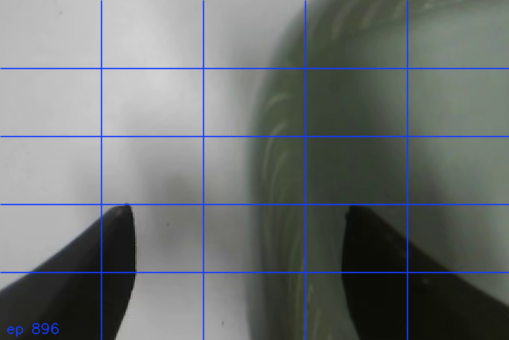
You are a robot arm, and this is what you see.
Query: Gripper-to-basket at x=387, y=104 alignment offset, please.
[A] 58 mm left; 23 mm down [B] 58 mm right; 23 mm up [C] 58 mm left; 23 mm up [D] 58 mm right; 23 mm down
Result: B
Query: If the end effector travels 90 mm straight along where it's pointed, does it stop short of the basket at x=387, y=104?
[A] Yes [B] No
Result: B
